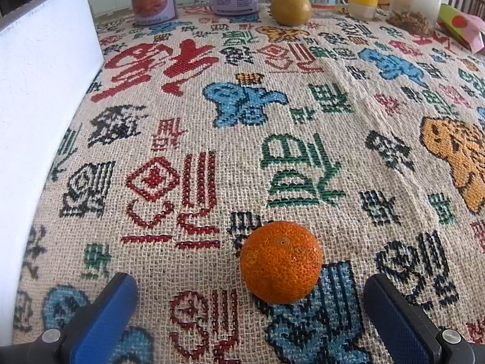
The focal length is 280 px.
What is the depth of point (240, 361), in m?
0.10
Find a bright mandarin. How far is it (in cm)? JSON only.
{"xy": [281, 262], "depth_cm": 9.8}
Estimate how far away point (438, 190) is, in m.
0.14
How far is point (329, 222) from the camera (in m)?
0.13
